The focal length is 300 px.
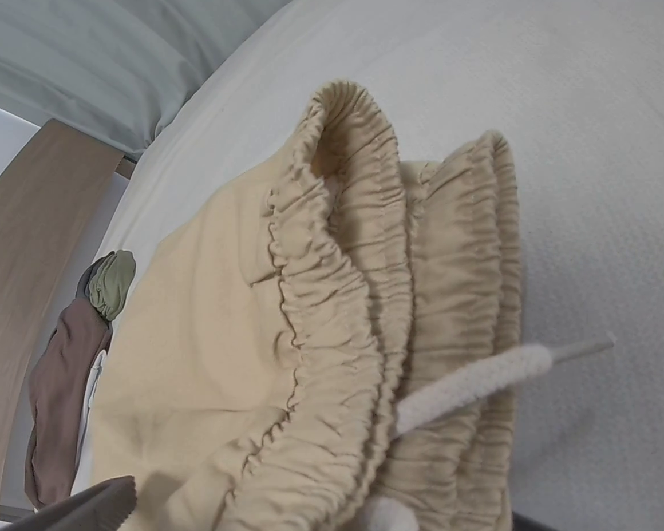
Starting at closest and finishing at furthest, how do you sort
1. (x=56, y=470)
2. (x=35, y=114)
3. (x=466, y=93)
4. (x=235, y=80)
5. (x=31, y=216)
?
(x=466, y=93)
(x=56, y=470)
(x=235, y=80)
(x=31, y=216)
(x=35, y=114)

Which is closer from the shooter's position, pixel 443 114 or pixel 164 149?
pixel 443 114

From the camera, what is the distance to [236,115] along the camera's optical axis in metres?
0.38

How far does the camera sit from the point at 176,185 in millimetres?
422

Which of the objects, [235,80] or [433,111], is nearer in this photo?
[433,111]

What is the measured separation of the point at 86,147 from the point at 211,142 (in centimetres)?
111.4

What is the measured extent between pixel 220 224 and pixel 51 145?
138.9cm

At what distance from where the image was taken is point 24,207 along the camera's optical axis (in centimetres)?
70.7

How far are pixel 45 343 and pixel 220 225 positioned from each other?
3.142 ft

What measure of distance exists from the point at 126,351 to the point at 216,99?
0.58 metres

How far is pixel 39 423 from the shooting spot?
28.5 centimetres

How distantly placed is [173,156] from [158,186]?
0.319 ft

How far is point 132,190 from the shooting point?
0.83 m

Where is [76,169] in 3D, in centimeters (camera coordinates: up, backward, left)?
(45.5, -92.9, 99.5)

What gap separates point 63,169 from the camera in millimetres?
882

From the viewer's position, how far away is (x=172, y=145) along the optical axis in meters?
0.67

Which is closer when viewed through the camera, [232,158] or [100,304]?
[232,158]

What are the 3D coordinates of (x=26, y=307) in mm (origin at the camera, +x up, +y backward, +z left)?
(-76, -599, 914)

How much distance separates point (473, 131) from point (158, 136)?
4.432 ft

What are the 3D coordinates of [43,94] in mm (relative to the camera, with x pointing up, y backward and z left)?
(814, -823, 1123)

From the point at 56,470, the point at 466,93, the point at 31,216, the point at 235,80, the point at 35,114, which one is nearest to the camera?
the point at 466,93

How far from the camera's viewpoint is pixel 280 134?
0.25 meters

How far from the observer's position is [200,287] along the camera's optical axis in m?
0.13
